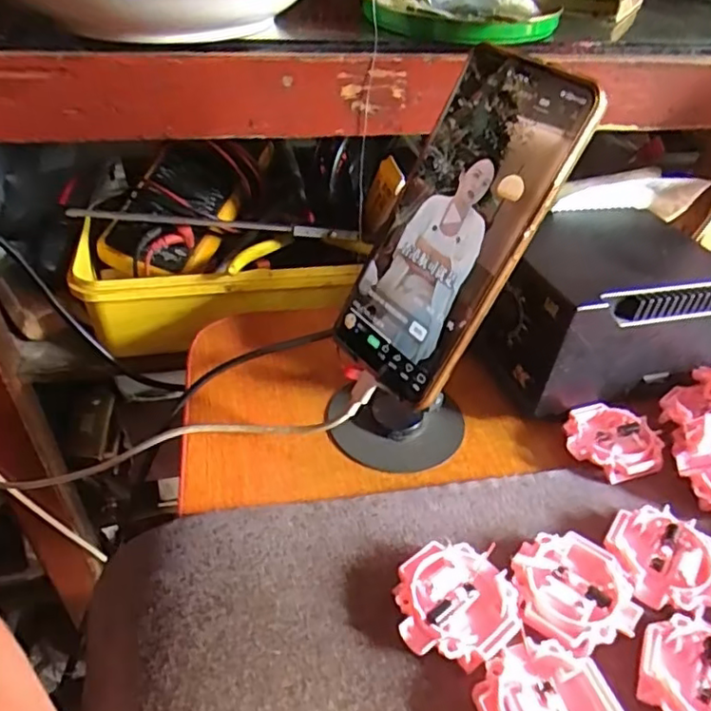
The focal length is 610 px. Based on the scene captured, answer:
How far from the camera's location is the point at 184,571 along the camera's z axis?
0.283 m

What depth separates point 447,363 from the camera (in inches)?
11.48

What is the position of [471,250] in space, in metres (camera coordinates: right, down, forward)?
(0.054, -0.049, 0.283)

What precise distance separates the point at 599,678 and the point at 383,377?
16.2 cm

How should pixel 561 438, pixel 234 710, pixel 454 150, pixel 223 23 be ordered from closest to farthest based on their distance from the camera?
pixel 234 710 < pixel 454 150 < pixel 223 23 < pixel 561 438

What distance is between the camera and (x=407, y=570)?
275mm

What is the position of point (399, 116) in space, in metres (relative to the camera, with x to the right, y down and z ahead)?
(0.028, -0.152, 0.386)

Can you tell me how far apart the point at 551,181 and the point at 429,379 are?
0.106 metres

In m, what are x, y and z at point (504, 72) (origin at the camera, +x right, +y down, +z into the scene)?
(0.068, -0.130, 0.278)

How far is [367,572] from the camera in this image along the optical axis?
0.288m

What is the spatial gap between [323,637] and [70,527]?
413 millimetres

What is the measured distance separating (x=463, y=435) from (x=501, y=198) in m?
0.151

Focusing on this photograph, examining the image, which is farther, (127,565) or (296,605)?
(127,565)

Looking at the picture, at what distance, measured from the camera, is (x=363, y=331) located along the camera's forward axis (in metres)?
0.327

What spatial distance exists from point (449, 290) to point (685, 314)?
161mm

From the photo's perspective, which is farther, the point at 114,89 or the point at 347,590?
the point at 114,89

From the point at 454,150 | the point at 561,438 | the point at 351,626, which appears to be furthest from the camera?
the point at 561,438

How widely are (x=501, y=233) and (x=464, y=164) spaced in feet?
0.139

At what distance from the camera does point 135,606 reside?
27.9 cm

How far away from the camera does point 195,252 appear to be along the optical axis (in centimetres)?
49.8

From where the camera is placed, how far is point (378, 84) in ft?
1.216

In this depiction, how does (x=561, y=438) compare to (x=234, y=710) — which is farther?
(x=561, y=438)

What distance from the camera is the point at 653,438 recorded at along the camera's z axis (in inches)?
13.65
